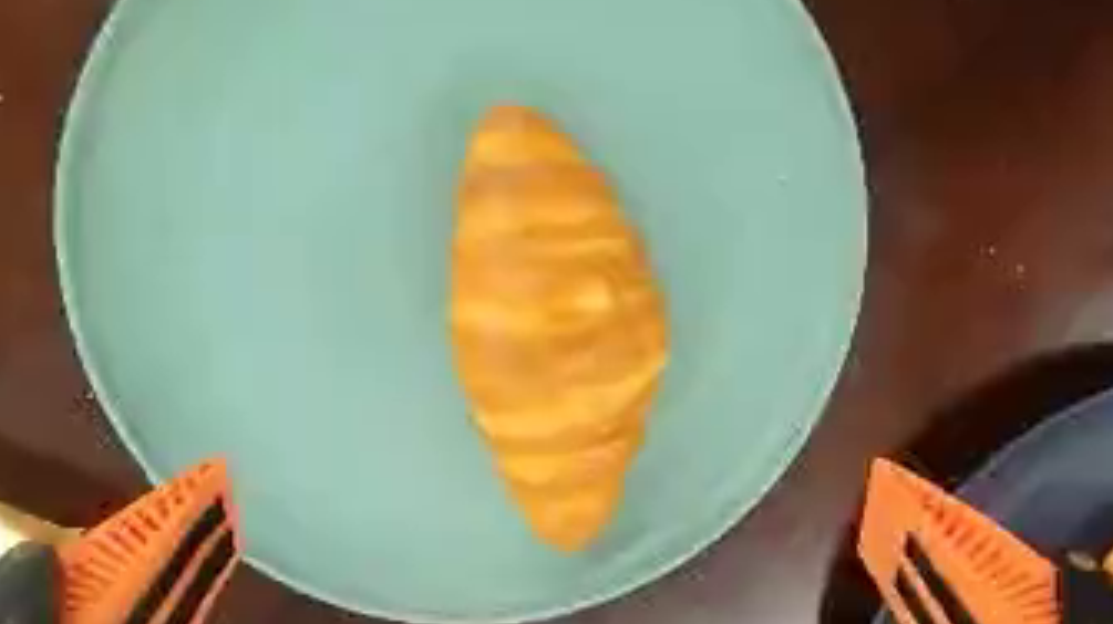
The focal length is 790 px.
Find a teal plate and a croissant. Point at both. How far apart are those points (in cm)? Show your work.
Teal plate: at (257, 61), depth ≈ 24.2 cm
Croissant: at (559, 330), depth ≈ 23.0 cm
Offset in the image plane ≈ 12.4 cm
Depth offset = 24.2 − 23.0 = 1.2 cm
Straight-line distance = √(offset in the image plane² + depth offset²) = √(12.4² + 1.2²) = 12.5 cm
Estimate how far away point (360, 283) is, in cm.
26.2
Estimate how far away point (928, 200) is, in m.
0.276
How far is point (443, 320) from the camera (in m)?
0.264
